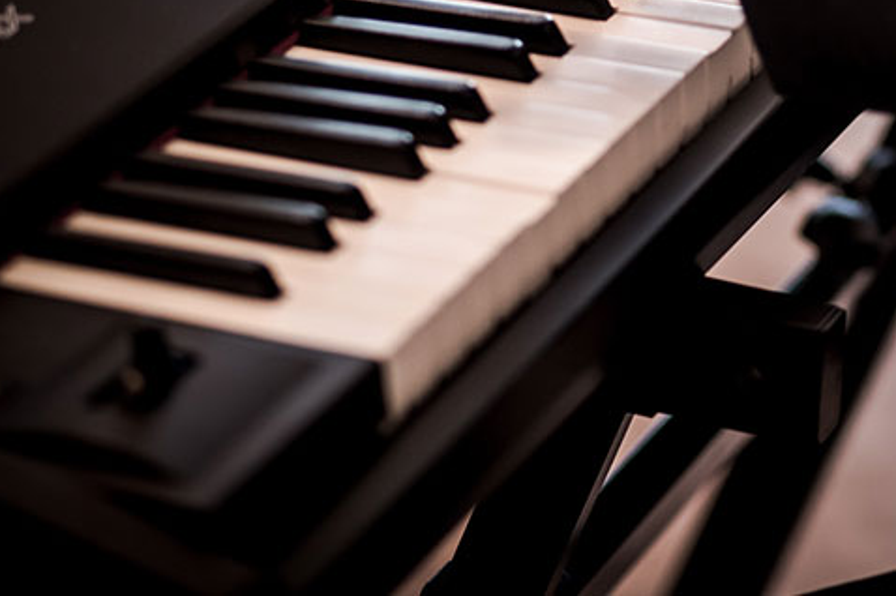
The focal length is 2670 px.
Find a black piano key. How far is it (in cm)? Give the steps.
Pixel: (218, 212)
Opposite edges: (85, 193), (330, 229)
Size in the image = sqrt((330 - 85)**2 + (229 - 193)**2) = 248 px
Real size ~ 9.0 cm
Depth = focal length * real size / size in the image = 2670 * 9.0 / 248 = 96.9 cm
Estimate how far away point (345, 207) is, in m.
0.97
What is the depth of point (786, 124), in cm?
109.1
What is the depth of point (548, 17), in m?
1.08
